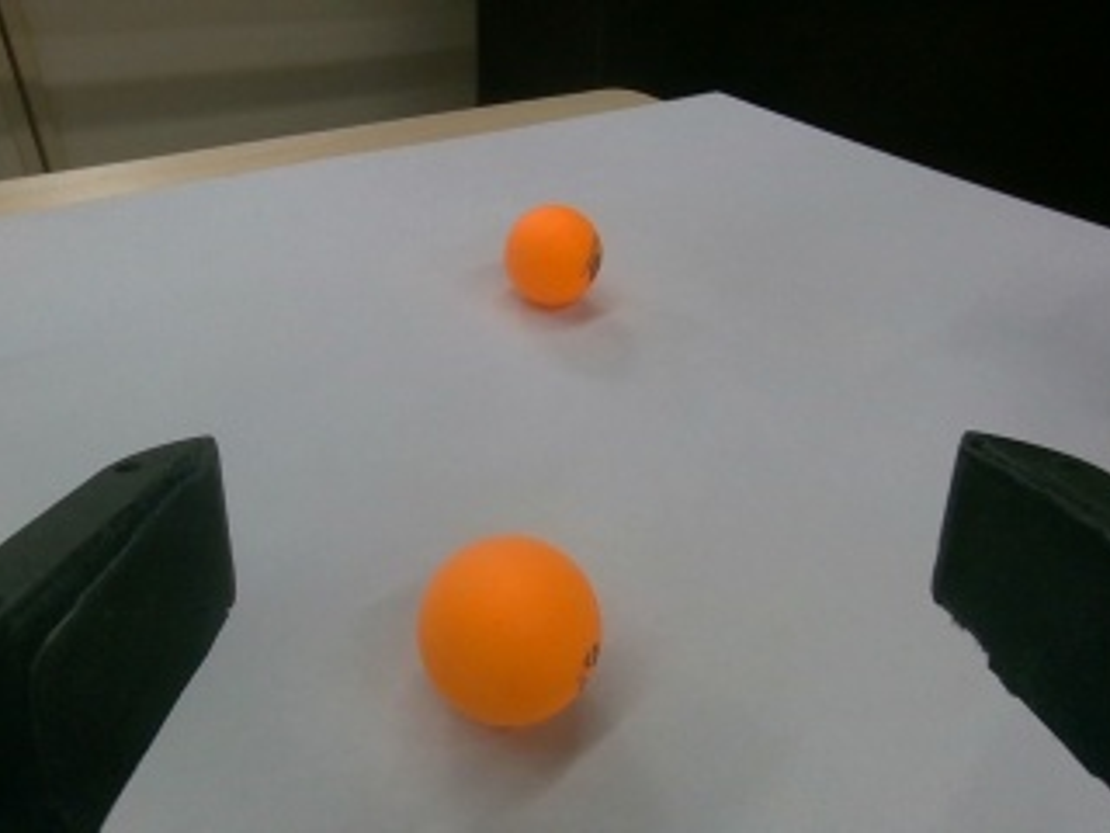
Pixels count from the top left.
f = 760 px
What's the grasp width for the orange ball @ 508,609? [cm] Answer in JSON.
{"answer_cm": 3.7}
